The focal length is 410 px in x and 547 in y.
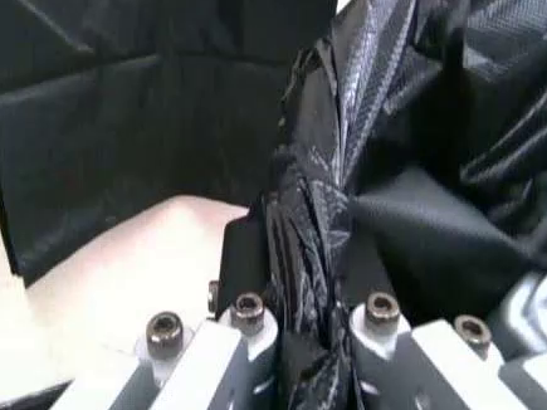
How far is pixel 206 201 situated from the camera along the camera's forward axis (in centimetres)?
43.7

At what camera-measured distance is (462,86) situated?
12.9cm

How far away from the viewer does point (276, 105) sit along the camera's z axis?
1.280 feet

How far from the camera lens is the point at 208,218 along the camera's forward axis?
17.59 inches

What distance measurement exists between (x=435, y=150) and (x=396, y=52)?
0.03 metres

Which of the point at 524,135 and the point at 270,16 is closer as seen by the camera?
the point at 524,135

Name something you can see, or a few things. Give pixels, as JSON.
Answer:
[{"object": "film", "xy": [312, 323]}]

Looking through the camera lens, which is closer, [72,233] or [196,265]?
[72,233]

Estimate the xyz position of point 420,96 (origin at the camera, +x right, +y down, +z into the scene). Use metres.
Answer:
(0.046, -0.025, 0.129)

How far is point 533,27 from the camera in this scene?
0.12 metres

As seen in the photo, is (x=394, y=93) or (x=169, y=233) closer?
(x=394, y=93)

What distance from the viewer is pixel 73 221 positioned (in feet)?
1.07

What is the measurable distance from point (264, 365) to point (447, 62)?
91mm

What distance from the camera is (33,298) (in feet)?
1.24

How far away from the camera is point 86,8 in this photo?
0.29 metres

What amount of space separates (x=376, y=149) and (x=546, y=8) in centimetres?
5.9

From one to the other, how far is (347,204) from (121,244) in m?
0.34

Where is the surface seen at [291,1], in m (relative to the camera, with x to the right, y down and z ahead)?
(0.015, -0.132, 0.356)
